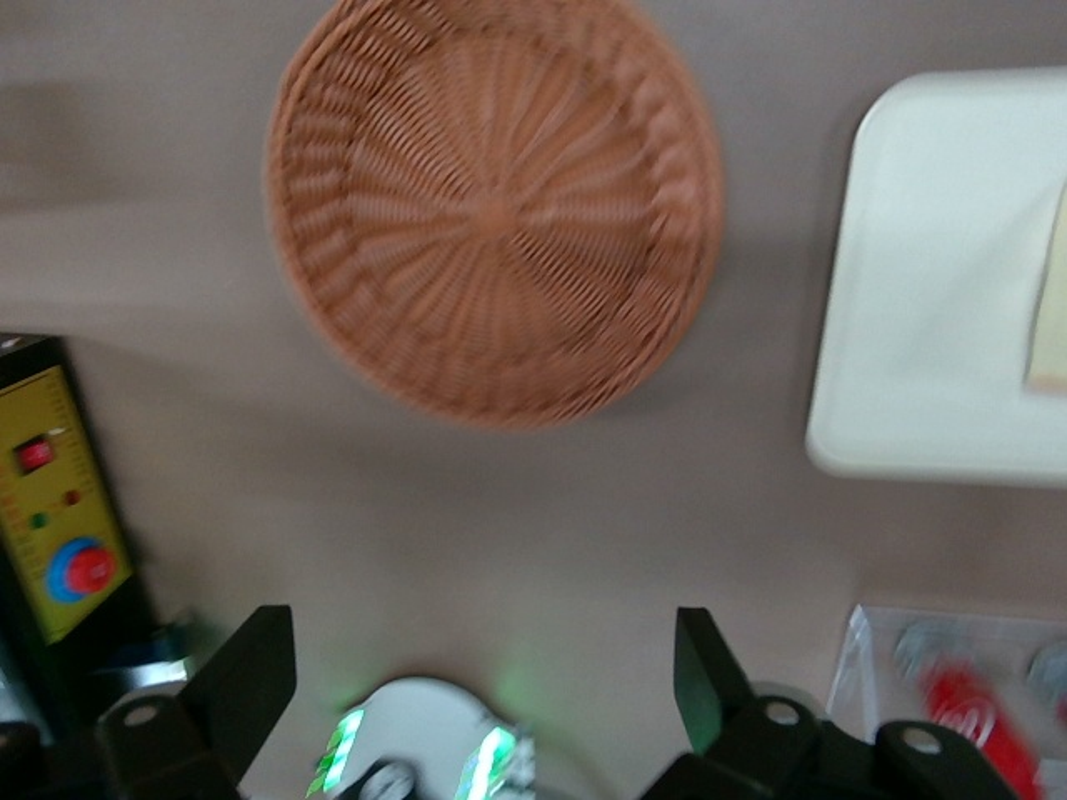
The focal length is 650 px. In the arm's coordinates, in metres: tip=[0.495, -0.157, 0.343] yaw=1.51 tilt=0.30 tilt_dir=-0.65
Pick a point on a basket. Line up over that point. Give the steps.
Basket: pixel (494, 174)
Going straight down, the gripper lands at: (594, 298)
Gap right in the image: about -0.070 m
Gap up in the image: about 0.083 m
Image right, in the arm's axes = (cos(yaw), sin(yaw)) = (cos(1.51), sin(1.51)) = (0.061, 0.998)
Image up, in the arm's axes = (-sin(yaw), cos(yaw)) = (-0.998, 0.061)
Move = gap right * image right + gap up * image up = -0.070 * (0.061, 0.998) + 0.083 * (-0.998, 0.061) = (-0.087, -0.065) m
New position = tip + move = (0.495, -0.157) + (-0.087, -0.065) = (0.408, -0.222) m
Distance to move = sqrt((-0.087)^2 + (-0.065)^2) = 0.109 m
Lined up before the move (within 0.02 m)? 0.109 >= 0.02, so no
